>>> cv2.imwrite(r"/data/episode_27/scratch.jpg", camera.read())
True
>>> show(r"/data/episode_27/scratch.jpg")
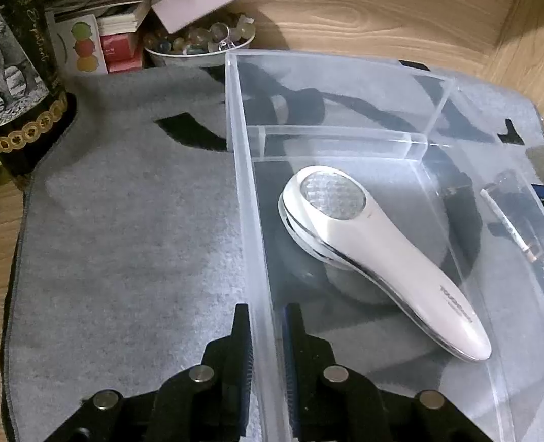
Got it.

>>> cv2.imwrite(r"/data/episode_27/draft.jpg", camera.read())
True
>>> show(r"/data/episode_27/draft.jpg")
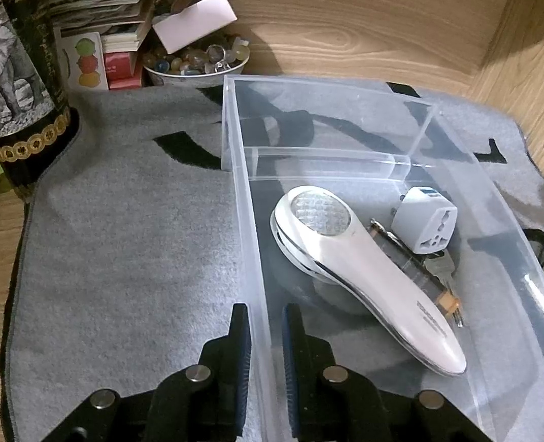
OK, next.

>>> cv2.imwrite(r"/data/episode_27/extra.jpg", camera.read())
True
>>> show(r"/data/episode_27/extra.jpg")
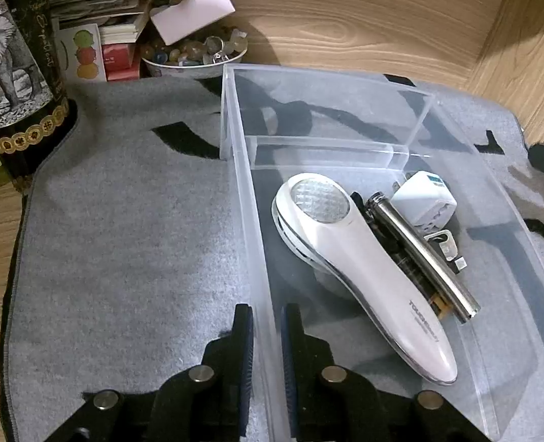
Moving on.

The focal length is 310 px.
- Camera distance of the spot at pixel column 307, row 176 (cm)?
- about 18 cm
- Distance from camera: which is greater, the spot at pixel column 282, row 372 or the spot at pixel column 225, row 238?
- the spot at pixel column 225, row 238
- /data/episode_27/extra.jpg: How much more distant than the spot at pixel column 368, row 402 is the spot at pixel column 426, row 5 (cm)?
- about 26 cm
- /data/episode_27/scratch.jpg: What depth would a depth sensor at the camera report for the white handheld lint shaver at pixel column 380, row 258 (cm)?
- about 14 cm
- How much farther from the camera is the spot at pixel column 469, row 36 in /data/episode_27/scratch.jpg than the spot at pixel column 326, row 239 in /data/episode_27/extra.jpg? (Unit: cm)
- 20 cm
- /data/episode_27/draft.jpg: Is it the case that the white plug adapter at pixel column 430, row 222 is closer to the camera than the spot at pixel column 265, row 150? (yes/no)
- yes
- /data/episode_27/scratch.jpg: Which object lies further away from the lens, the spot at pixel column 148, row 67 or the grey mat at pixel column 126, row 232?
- the spot at pixel column 148, row 67
